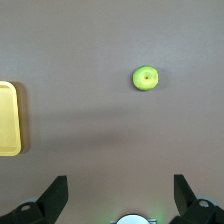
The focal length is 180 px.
Query: Tell me the along-axis distance from the gripper's tips to the apple at pixel 145,77.
Result: 40.9 cm
Query: Align with the apple at pixel 145,77: left or right?
Result: Right
